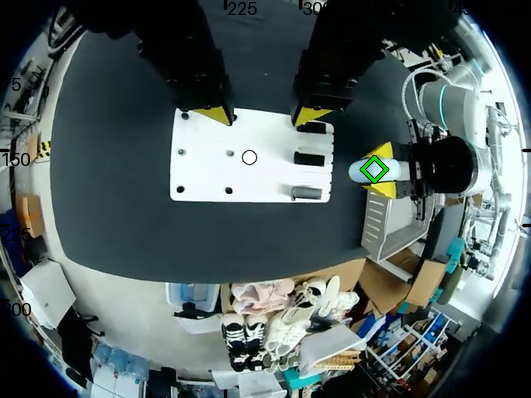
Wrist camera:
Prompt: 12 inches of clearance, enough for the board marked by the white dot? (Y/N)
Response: Y.

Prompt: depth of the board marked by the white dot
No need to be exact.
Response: 11 inches.

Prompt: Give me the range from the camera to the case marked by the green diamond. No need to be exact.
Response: 6 inches.

